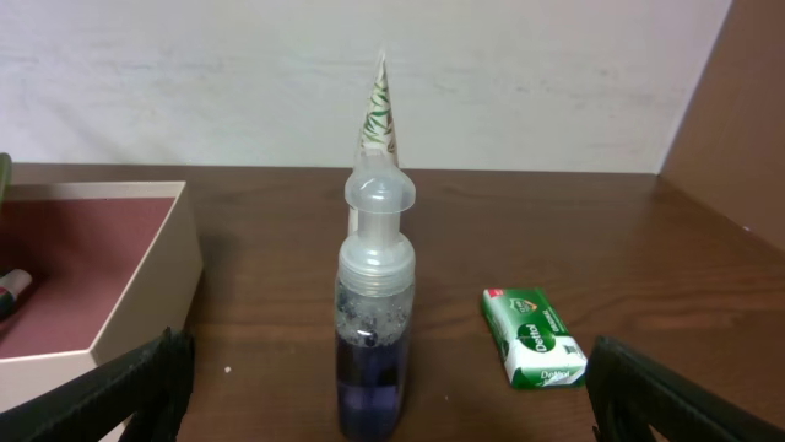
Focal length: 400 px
(1) how long is the green soap pack
In inches, please.
Solution: 3.3 inches
(2) Wider than 4 inches? I mean the green soap pack. Write 1 for yes and 0 for no.
Solution: 0
